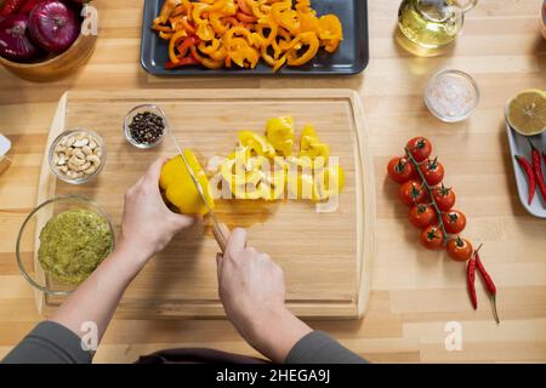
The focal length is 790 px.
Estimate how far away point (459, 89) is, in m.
1.124
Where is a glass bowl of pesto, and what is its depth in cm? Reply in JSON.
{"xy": [63, 244], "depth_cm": 101.7}
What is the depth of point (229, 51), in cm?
111.0
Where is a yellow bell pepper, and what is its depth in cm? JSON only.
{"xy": [186, 186], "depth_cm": 99.9}
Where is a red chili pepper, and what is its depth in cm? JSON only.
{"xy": [488, 284], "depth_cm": 106.0}
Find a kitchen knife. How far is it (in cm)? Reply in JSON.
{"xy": [217, 224], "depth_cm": 101.1}
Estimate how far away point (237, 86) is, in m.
1.137
